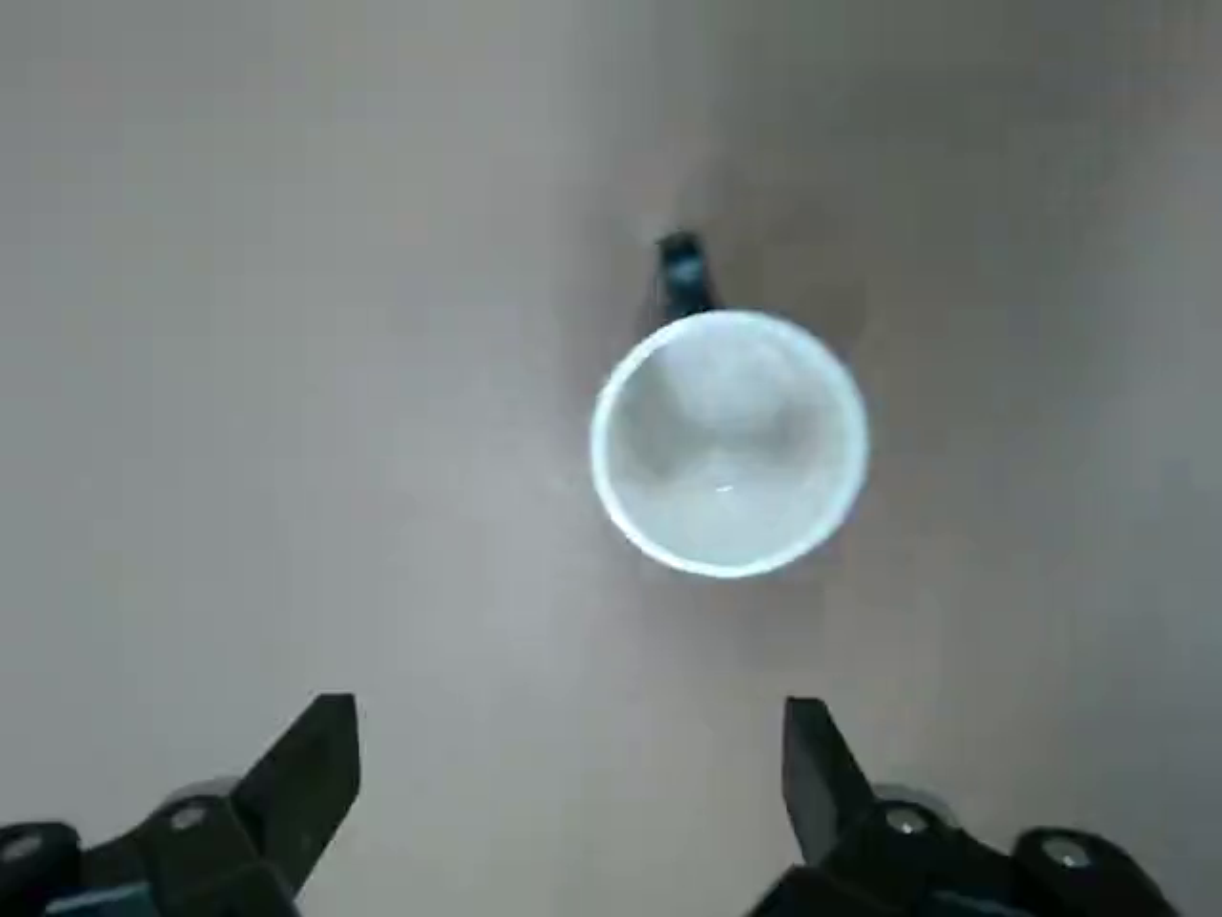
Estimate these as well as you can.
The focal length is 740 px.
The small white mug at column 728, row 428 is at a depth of 0.340 metres.
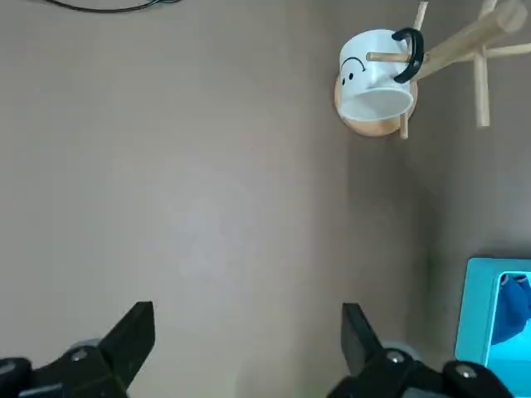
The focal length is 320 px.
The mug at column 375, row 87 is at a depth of 0.396 metres.
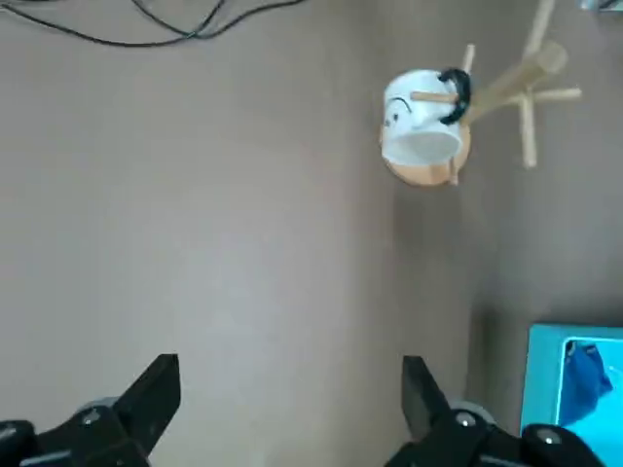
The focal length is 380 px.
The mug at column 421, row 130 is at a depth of 0.437 metres.
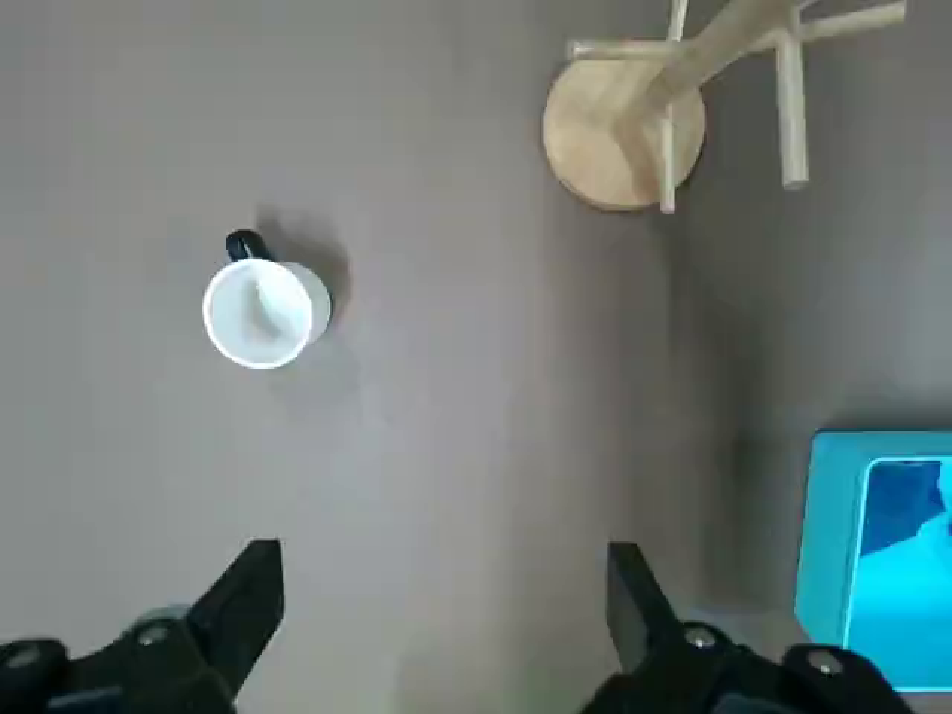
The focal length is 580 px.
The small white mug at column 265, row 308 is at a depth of 0.578 metres.
